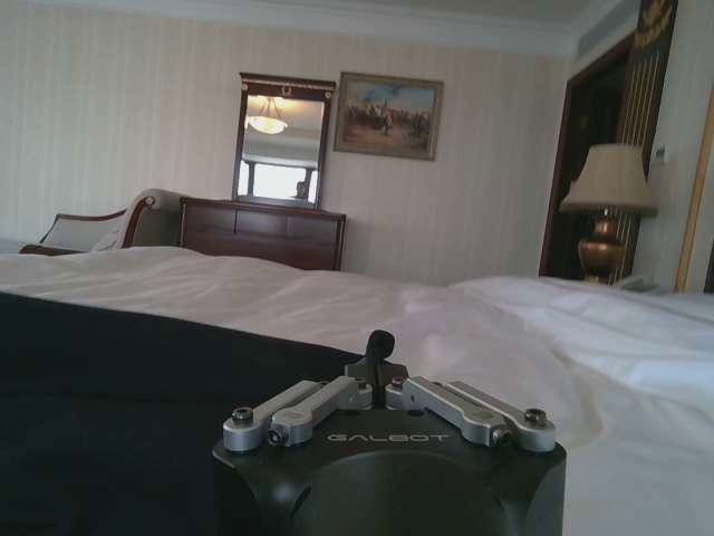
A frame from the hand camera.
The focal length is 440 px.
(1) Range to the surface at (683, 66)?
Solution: 209 centimeters
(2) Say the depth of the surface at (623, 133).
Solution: 250 centimeters
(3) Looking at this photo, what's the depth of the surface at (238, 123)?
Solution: 346 centimeters
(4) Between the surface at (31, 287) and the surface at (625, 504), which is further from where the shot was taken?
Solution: The surface at (31, 287)
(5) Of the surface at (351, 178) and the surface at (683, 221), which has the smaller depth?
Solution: The surface at (683, 221)
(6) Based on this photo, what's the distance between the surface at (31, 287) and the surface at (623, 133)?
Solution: 288 centimeters
